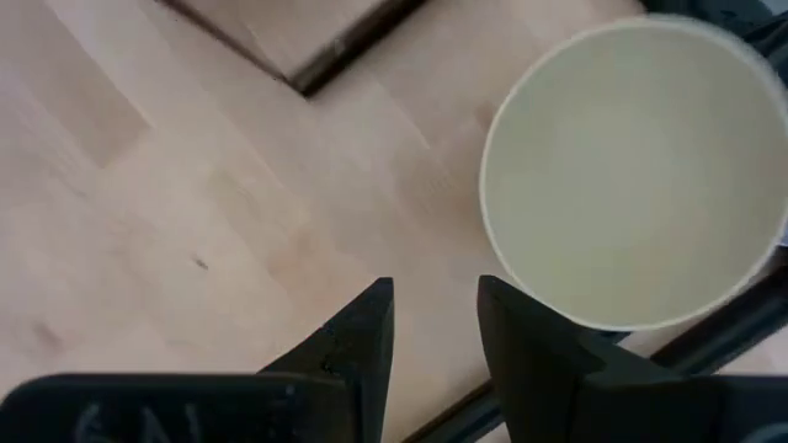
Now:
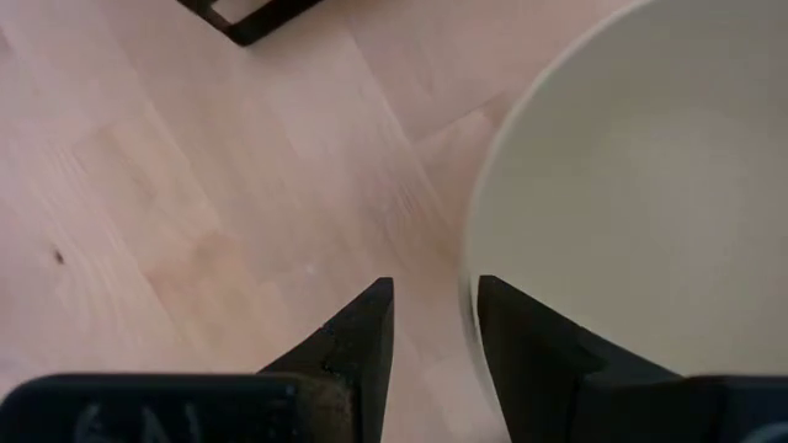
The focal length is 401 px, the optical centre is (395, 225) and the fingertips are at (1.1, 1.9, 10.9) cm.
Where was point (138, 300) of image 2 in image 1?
[260, 283]
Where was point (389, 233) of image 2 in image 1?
[428, 208]
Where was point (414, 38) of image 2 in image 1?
[420, 76]
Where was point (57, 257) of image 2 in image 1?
[200, 263]
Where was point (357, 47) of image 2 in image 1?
[383, 87]
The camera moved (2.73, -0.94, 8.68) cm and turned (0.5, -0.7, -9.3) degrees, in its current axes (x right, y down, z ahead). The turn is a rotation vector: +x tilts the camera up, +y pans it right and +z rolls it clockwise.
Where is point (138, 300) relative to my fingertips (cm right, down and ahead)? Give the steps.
Match in image 1: (260, 283)
Lens distortion: small
Without the rotation = (260, 283) rotated by (-0.5, 0.7, 9.3) degrees = (257, 264)
Parallax in x = 257 - 138 = 119 px
Pixels from centre = 257 - 395 = -138 px
Depth = (focal length * move right - pixels from centre * move ahead) / parallax = (401 * 2.73 - (-138) * 8.68) / 119 = (1094.73 - (-1197.84)) / 119 = 2292.57 / 119 = 19.3 cm
Right of the camera ~ -12.6 cm
Down from the camera ~ 3.7 cm
From the fingertips = (right, down, depth) - fingertips = (-12.6, 3.7, 19.3) - (1.1, 1.9, 10.9) = (-13.7, 1.8, 8.4) cm
Would closing now pinch that exact spot? no
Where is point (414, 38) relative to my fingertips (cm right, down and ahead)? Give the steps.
Match in image 1: (420, 76)
Lens distortion: small
Without the rotation = (420, 76) rotated by (-0.5, 0.7, 9.3) degrees = (448, 86)
Parallax in y = 86 - 38 = 48 px
Pixels from centre = 86 - 225 = -139 px
Depth = (focal length * move down - pixels from centre * move ahead) / parallax = (401 * (-0.94) - (-139) * 8.68) / 48 = (-376.94 - (-1206.52)) / 48 = 829.58 / 48 = 17.3 cm
Right of the camera = (x - centre x) * depth / focal length = (414 - 395) * 17.3 / 401 = 0.8 cm
Down from the camera = (y - centre y) * depth / focal length = (38 - 225) * 17.3 / 401 = -8.1 cm
From the fingertips = (right, down, depth) - fingertips = (0.8, -8.1, 17.3) - (1.1, 1.9, 10.9) = (-0.3, -10.0, 6.4) cm
Would closing now pinch that exact spot? no
